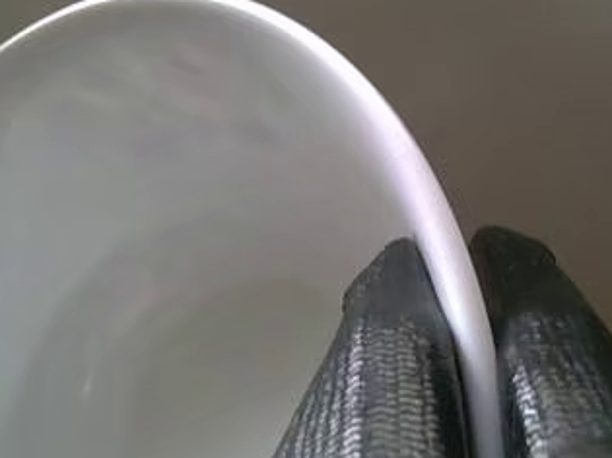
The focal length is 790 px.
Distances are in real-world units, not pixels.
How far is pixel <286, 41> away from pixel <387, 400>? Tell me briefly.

Somewhere around 2.1 inches.

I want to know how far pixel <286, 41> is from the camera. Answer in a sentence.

Pixel <286, 41> sits about 3.9 inches away.

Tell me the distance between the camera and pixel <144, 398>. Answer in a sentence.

Pixel <144, 398> sits about 6.4 inches away.

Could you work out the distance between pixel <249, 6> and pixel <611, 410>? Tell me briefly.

Estimated: 2.6 inches.

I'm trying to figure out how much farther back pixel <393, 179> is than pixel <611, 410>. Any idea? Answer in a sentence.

Depth difference is 0.8 inches.

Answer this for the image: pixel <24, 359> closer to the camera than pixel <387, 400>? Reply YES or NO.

NO

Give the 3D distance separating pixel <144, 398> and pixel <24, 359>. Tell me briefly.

About 1.1 inches apart.

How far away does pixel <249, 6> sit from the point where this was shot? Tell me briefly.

Somewhere near 4.0 inches.

